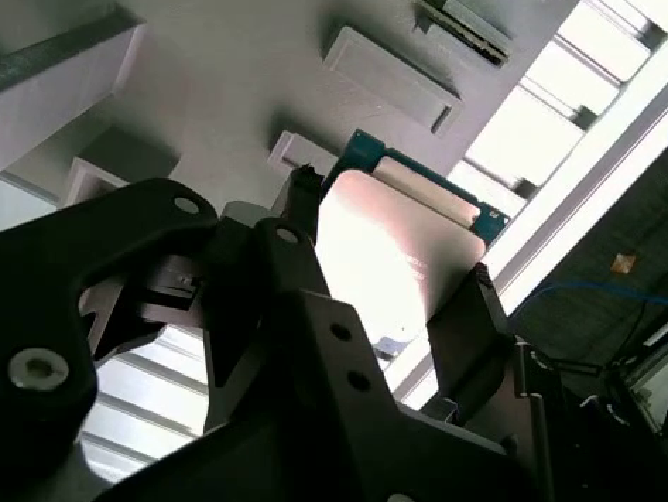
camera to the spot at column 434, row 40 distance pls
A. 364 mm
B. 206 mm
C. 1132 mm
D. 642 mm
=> B.
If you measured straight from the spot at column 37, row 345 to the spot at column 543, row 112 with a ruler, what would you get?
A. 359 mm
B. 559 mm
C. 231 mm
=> C.
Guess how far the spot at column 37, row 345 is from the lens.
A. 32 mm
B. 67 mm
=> B.
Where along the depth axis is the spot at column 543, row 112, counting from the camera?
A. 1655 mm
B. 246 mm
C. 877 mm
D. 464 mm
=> B.
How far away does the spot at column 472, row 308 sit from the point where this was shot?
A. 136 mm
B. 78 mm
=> A.
